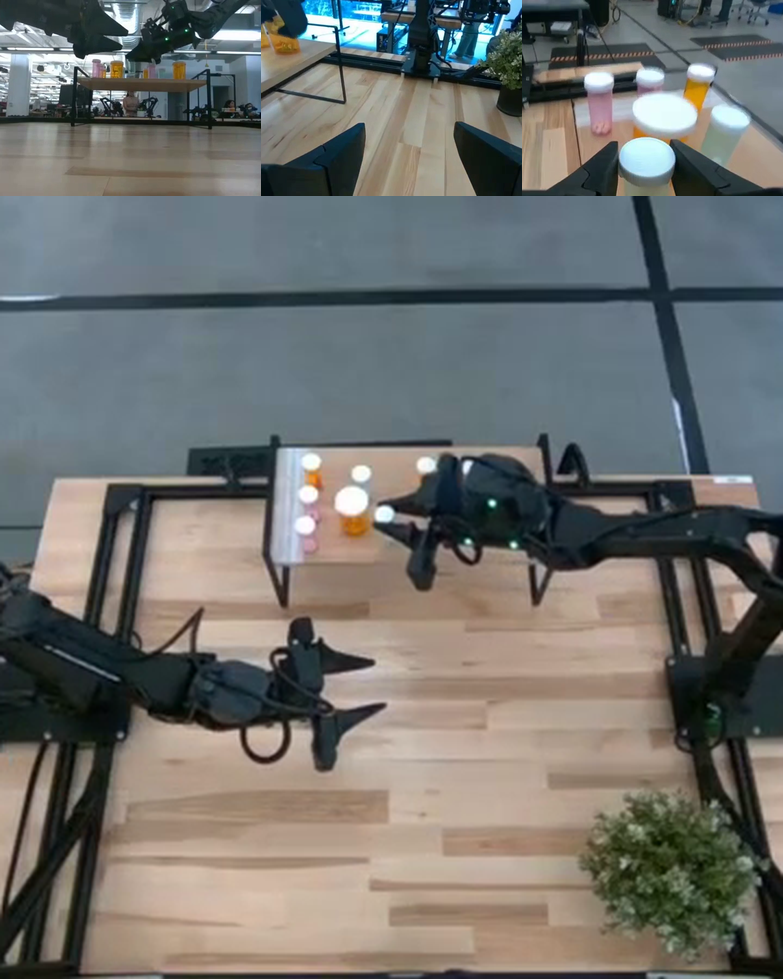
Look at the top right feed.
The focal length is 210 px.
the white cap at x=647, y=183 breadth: 2.5 centimetres
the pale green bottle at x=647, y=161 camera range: 9.2 centimetres
